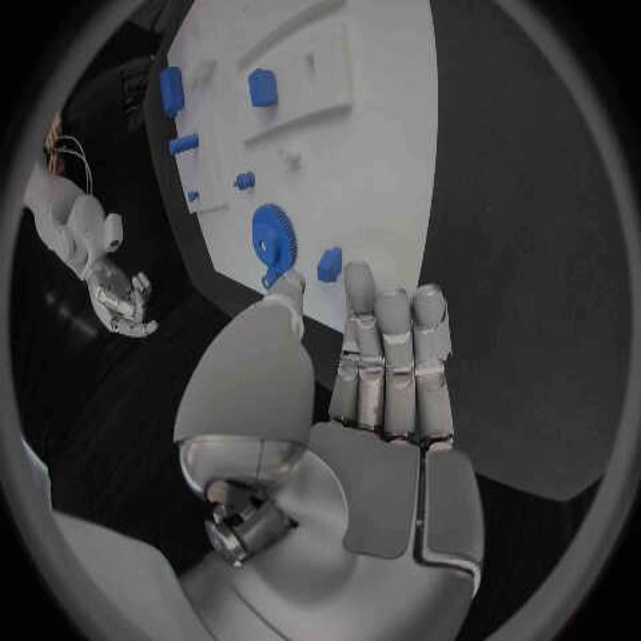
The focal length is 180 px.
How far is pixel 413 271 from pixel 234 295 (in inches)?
14.32

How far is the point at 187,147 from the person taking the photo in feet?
0.48

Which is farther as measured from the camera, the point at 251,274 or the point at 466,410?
the point at 251,274

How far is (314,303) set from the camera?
0.21 meters

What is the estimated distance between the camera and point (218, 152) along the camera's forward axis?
6.52 inches

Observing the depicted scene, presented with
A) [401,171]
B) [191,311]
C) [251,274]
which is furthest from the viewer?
[191,311]

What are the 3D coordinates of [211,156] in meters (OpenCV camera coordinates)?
(-0.138, -0.161, 0.163)

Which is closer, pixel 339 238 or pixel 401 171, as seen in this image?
pixel 401 171

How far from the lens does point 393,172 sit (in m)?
0.10

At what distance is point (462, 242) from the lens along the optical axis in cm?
9.9

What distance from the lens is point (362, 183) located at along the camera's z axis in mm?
113

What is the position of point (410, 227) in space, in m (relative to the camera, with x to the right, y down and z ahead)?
(0.060, -0.052, 0.112)

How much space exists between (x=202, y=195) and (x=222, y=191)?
2.43 inches

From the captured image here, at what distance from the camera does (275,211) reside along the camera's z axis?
6.20 inches

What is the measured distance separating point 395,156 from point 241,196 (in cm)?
17.8

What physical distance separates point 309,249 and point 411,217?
9.8cm

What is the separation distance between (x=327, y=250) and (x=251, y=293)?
213 millimetres

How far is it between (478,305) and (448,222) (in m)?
0.06

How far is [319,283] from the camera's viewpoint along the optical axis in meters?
0.19

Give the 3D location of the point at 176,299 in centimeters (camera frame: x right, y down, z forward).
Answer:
(-105.7, -12.1, 105.3)

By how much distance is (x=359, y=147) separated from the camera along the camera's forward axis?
0.10m

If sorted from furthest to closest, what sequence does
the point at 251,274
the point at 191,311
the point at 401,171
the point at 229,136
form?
the point at 191,311 > the point at 251,274 > the point at 229,136 > the point at 401,171

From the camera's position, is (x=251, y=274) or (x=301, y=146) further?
(x=251, y=274)
